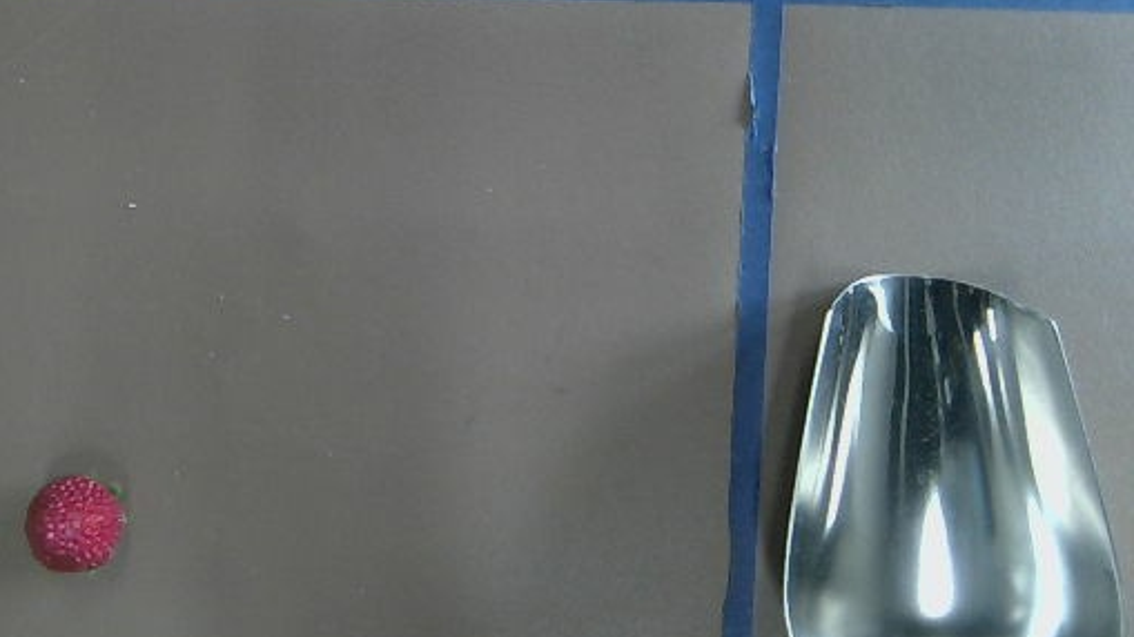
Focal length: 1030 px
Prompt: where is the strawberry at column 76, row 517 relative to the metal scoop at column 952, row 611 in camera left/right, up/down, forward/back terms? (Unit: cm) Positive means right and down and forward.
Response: (-28.0, -2.7, +1.2)

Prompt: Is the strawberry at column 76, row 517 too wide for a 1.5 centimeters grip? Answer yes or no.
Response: Yes.

